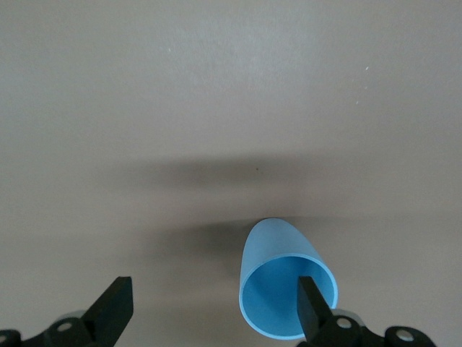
Input: Is the blue cup @ (284, 286) at a distance of less than 7 cm from the tips of the gripper fingers?
Output: No.
